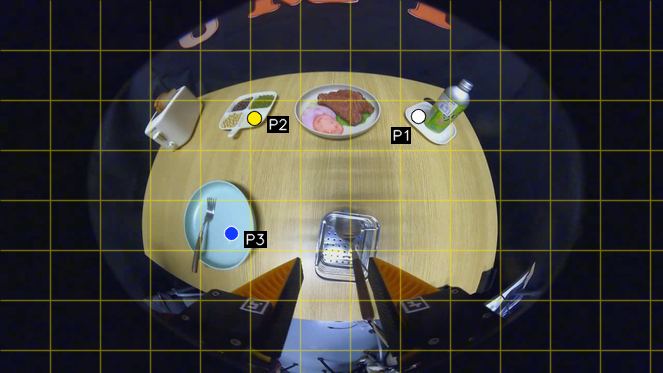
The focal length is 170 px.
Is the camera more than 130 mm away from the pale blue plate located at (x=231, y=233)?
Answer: yep
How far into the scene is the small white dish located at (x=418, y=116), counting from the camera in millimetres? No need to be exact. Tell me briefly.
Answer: 357 mm, roughly.
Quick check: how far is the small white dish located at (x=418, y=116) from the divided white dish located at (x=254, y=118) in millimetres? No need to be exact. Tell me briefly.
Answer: roughly 422 mm
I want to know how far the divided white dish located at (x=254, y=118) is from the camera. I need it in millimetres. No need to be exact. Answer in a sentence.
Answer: That's 359 mm.
